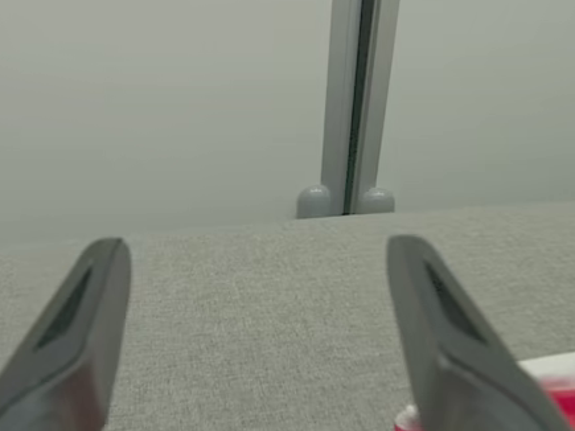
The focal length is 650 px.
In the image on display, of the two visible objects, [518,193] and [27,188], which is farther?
[518,193]

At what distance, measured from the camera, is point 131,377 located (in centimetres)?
26.1

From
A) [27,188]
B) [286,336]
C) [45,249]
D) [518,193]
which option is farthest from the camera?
[518,193]

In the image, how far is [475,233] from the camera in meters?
0.393

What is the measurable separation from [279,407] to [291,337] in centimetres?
4.4

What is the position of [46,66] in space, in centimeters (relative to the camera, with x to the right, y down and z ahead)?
(-23.0, -14.2, 61.3)

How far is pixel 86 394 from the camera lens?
3.07 inches

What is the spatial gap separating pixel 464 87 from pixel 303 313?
0.460 meters

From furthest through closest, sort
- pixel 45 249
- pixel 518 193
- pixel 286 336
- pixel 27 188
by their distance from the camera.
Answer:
pixel 518 193, pixel 27 188, pixel 45 249, pixel 286 336

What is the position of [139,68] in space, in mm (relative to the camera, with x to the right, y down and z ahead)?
(-144, -143, 629)

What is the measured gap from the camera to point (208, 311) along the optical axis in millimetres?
306

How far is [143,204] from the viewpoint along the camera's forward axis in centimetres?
70.0

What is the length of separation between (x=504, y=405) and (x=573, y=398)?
192mm

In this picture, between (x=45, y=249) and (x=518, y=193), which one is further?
(x=518, y=193)

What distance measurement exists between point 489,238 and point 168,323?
19.8 cm

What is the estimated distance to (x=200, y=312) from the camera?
0.304 m

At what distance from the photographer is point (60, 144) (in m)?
0.651

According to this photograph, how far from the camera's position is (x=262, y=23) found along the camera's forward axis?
0.631 metres

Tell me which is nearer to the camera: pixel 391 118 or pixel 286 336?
pixel 286 336

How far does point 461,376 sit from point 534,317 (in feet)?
0.793

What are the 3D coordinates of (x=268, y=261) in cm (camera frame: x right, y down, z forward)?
(-1.0, 2.5, 35.5)

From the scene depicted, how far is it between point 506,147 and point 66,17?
482mm

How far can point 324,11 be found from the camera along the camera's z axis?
2.091 feet
